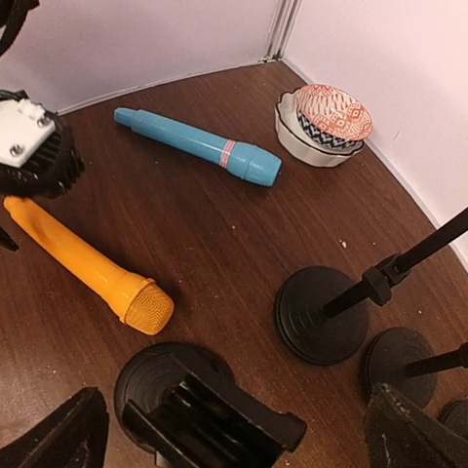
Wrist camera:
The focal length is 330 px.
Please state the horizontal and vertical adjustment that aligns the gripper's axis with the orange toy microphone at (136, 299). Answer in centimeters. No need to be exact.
left: 8 centimeters, down: 8 centimeters
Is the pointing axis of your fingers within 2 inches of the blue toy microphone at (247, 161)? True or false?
true
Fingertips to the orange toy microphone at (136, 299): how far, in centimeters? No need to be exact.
20 centimeters
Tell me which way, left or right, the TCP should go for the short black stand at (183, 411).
left
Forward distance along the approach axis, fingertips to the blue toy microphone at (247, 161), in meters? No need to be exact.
0.33 meters
